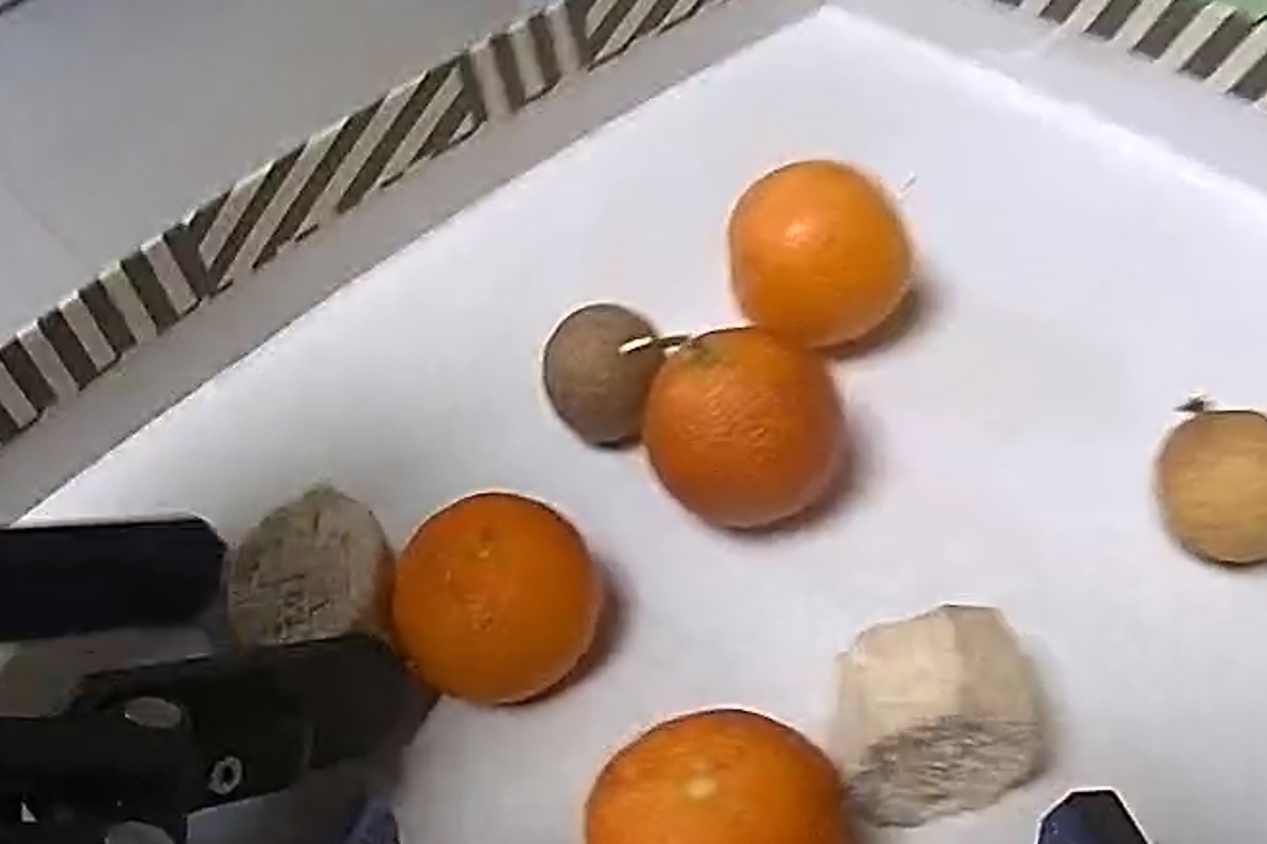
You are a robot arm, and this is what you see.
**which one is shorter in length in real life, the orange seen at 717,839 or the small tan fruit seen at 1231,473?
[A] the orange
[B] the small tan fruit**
[B]

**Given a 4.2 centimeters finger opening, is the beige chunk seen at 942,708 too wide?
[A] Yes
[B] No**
[B]

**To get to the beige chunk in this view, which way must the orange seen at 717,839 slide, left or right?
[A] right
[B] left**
[A]

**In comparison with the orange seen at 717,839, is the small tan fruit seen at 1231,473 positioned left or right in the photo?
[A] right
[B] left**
[A]

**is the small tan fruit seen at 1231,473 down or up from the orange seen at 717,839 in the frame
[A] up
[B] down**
[A]

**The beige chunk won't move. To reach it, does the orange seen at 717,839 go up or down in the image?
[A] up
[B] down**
[A]

